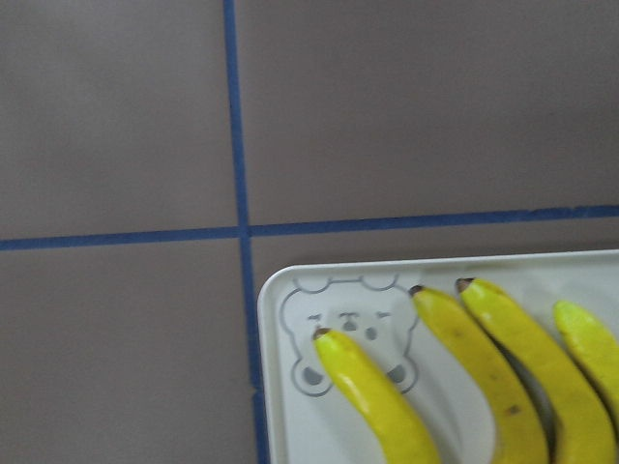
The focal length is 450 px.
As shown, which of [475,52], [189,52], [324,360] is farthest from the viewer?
[189,52]

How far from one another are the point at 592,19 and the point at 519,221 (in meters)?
0.173

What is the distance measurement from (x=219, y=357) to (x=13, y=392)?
19.5 centimetres

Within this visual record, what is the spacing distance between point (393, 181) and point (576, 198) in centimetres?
14.5

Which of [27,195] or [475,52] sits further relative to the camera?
[27,195]

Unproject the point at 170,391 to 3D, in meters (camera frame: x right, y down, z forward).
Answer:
(-0.120, 0.135, 0.388)

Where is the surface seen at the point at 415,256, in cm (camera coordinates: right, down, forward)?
(8.7, 1.8, 36.9)

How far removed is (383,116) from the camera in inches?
14.74

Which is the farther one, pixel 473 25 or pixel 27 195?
pixel 27 195

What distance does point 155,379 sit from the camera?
15.33 inches

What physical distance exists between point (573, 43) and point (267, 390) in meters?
0.374

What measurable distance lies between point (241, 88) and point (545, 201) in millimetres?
269

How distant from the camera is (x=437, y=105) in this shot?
0.370 metres

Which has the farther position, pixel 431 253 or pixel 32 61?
pixel 32 61

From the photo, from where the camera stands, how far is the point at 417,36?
1.224ft

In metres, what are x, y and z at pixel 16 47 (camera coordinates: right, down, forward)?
(-0.270, -0.172, 0.412)

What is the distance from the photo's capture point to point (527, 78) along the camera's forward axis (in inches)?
14.29

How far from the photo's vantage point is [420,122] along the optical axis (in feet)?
1.217

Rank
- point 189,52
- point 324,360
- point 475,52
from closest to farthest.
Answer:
point 324,360 < point 475,52 < point 189,52

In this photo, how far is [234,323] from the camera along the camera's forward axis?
383 millimetres

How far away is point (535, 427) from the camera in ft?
1.062

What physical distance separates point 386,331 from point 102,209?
26.9 cm

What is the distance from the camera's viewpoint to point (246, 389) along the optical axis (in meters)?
0.381
